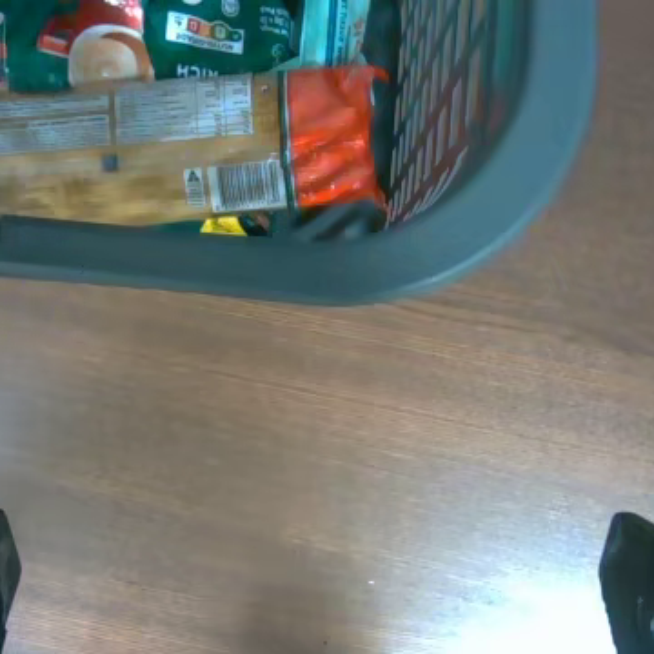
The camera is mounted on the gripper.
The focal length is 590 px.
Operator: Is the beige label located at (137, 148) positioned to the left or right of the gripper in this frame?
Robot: Left
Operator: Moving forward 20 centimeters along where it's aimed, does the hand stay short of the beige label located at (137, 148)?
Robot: Yep
